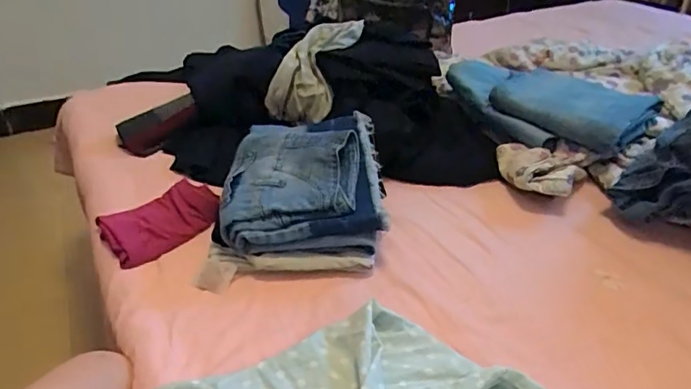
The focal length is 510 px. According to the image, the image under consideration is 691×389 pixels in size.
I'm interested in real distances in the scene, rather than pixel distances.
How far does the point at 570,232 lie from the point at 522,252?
9.5 centimetres

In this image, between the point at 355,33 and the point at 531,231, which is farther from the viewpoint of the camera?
the point at 355,33

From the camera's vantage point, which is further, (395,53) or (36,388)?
(395,53)

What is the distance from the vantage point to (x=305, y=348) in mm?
541

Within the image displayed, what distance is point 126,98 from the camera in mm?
1199

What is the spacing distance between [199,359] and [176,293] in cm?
11.4

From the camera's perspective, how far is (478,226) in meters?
0.72

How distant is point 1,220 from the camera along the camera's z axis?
6.263ft

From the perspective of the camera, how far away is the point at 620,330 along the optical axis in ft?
1.85

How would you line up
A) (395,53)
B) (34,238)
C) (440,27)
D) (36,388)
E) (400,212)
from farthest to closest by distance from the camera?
(34,238) > (440,27) > (395,53) > (400,212) > (36,388)

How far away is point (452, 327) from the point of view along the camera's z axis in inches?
22.76

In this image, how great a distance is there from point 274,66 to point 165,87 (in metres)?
0.34

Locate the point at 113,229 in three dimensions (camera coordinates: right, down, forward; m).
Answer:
(-0.324, 0.049, 0.717)

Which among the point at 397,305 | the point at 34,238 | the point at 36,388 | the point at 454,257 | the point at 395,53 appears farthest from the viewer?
the point at 34,238

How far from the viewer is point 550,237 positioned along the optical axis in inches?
27.98

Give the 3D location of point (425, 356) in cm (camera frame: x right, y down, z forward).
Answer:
(8.4, 16.9, 53.6)

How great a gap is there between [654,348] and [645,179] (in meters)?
0.25

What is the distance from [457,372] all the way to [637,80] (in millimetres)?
874

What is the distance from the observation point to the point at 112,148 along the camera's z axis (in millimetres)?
970

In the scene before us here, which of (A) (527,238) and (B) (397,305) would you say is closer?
(B) (397,305)

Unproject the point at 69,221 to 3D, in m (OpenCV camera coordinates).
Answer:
(-1.036, 0.102, 1.924)

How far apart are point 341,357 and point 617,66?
989mm

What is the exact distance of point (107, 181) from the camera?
2.949ft
